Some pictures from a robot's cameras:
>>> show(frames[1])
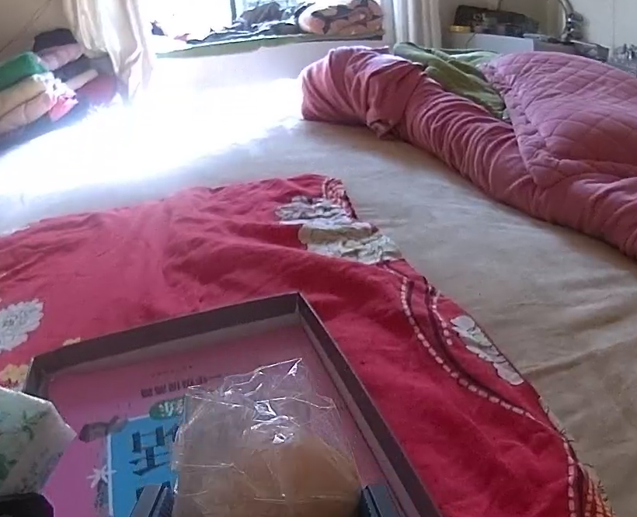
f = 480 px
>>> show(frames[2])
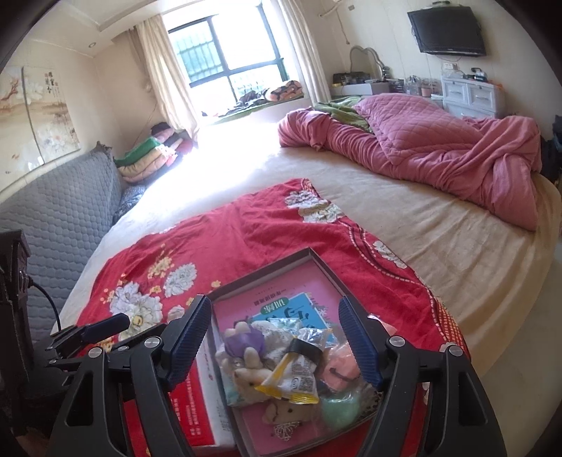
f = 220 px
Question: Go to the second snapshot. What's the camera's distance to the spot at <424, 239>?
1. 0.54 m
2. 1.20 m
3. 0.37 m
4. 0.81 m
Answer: 3. 0.37 m

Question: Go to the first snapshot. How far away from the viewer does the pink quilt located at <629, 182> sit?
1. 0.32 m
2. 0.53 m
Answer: 2. 0.53 m

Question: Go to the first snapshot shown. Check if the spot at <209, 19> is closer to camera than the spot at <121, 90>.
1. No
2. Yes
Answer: 1. No

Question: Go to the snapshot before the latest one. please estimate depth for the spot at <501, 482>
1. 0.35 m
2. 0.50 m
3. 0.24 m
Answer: 3. 0.24 m

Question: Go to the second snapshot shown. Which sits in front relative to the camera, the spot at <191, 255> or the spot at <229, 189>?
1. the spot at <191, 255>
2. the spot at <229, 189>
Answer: 1. the spot at <191, 255>

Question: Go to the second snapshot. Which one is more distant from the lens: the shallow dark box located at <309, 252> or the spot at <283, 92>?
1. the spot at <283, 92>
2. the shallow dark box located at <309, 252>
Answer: 1. the spot at <283, 92>

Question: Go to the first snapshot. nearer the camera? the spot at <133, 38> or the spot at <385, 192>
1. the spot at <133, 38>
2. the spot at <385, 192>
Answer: 2. the spot at <385, 192>

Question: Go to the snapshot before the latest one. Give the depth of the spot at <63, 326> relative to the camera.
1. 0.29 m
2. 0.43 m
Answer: 2. 0.43 m

